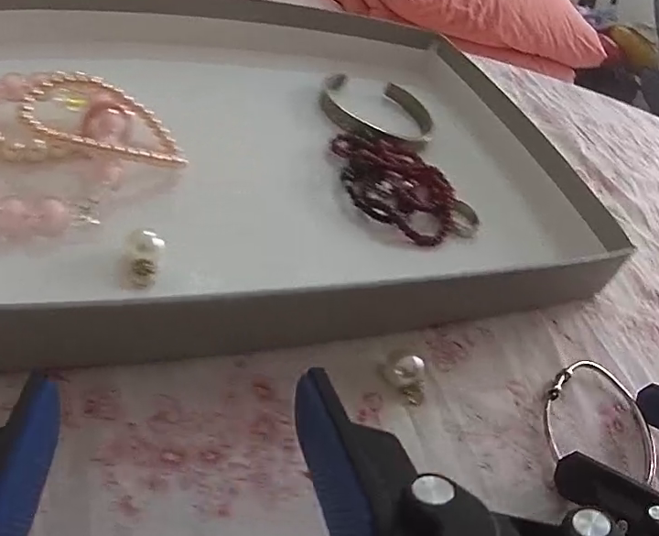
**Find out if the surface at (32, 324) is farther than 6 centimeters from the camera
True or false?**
True

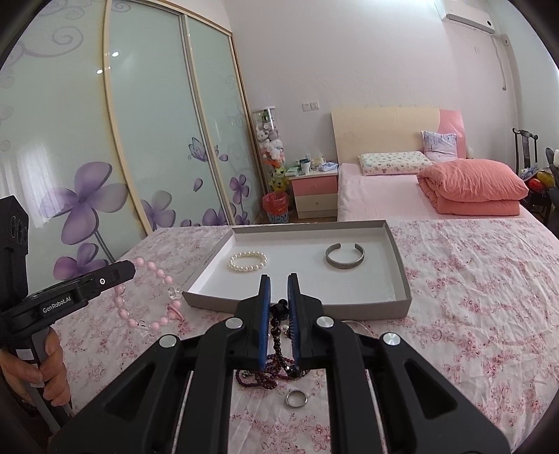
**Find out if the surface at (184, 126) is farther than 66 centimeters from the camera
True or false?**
True

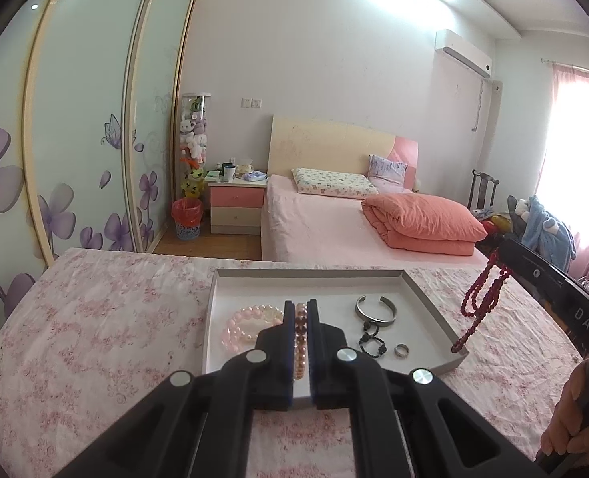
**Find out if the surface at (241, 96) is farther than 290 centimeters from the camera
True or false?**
False

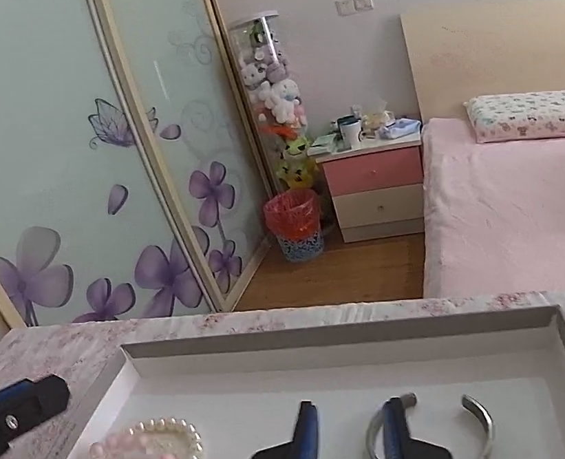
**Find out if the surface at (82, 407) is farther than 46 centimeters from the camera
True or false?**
False

